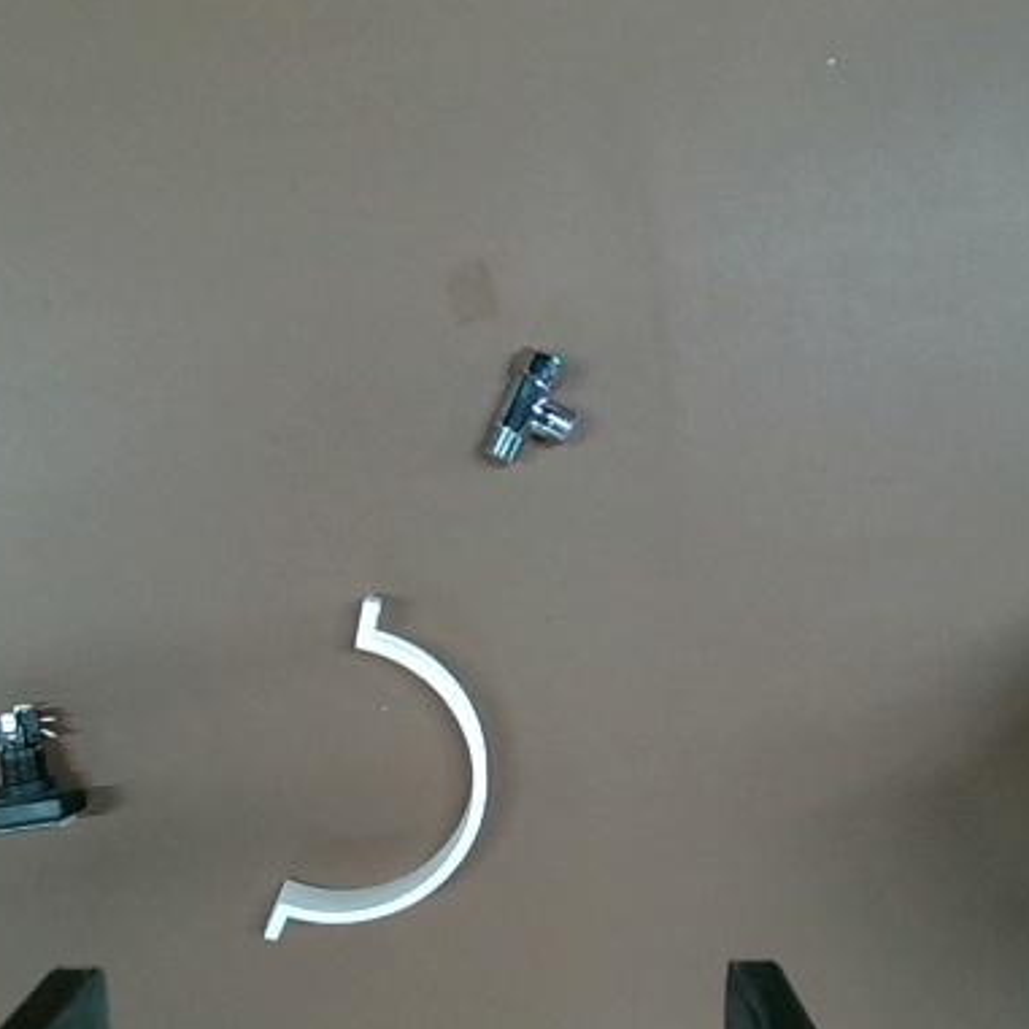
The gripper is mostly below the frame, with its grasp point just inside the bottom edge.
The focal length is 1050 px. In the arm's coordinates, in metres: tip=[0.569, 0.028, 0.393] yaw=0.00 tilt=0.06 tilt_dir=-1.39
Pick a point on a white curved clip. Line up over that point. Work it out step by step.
White curved clip: pixel (303, 903)
Where the gripper would land: (461, 597)
Gap right in the image: about -0.088 m
Gap up in the image: about -0.165 m
Image right, in the arm's axes = (cos(yaw), sin(yaw)) = (cos(0.00), sin(0.00)) = (1.000, 0.000)
Image up, in the arm's axes = (-sin(yaw), cos(yaw)) = (0.000, 1.000)
Move = gap right * image right + gap up * image up = -0.088 * (1.000, 0.000) + (-0.165) * (0.000, 1.000) = (-0.088, -0.165) m
Goal = tip + move = (0.569, 0.028) + (-0.088, -0.165) = (0.481, -0.137) m
Length of the move = sqrt((-0.088)^2 + (-0.165)^2) = 0.187 m
Lined up to begin with (within 0.02 m)? 0.187 >= 0.02, so no
